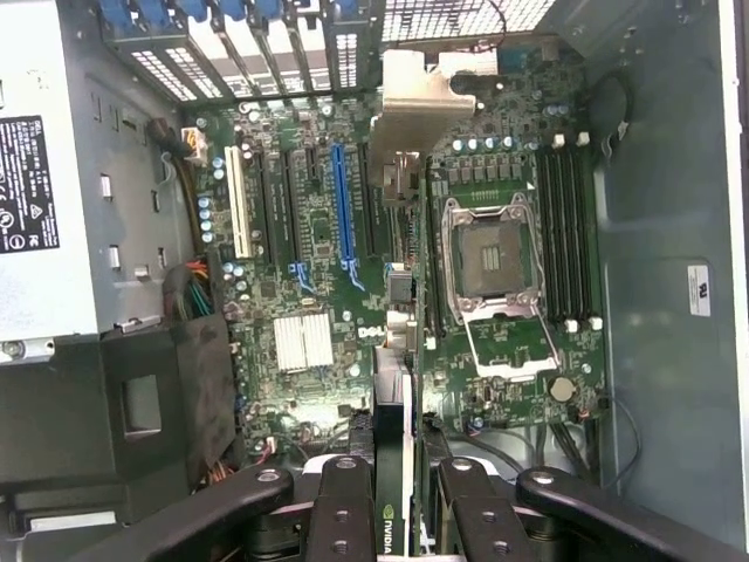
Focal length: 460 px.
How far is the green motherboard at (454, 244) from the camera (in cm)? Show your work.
Actual size ≈ 30.7 cm
Edge pixels: (219, 275), (594, 226)
Apparent size = √((594 - 219)² + (275 - 226)²) = 378 px
Distance from the camera = focal length × actual size / apparent size = 460 × 30.7 / 378 = 37.4 cm
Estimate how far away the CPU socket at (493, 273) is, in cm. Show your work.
Actual size ≈ 13.7 cm
Edge pixels: (482, 207), (511, 378)
Apparent size = √((511 - 482)² + (378 - 207)²) = 173 px
Distance from the camera = focal length × actual size / apparent size = 460 × 13.7 / 173 = 36.4 cm
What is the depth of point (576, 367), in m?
0.39
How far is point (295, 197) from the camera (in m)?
0.37
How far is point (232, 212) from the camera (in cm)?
35.3
